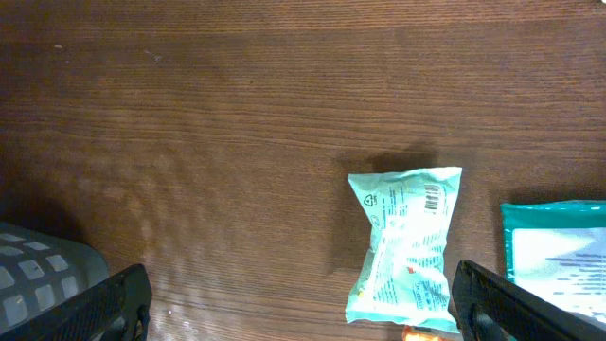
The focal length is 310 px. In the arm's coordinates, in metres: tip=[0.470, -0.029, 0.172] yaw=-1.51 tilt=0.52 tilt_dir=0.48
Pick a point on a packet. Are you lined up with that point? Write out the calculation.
Packet: at (401, 294)
Where the gripper would land: (348, 213)
Error right in the picture ≈ 0.042 m
Error up in the picture ≈ -0.054 m
Picture right, in the arm's axes = (cos(yaw), sin(yaw)) = (cos(-1.51), sin(-1.51)) = (0.061, -0.998)
Picture up, in the arm's axes = (-sin(yaw), cos(yaw)) = (0.998, 0.061)
Move = error right · picture right + error up · picture up = 0.042 · (0.061, -0.998) + (-0.054) · (0.998, 0.061) = (-0.051, -0.045) m
New position = tip + move = (0.470, -0.029) + (-0.051, -0.045) = (0.419, -0.074) m
Length of the move = √((-0.051)² + (-0.045)²) = 0.068 m
Lined up (within 0.02 m)? 0.068 ≥ 0.02, so no
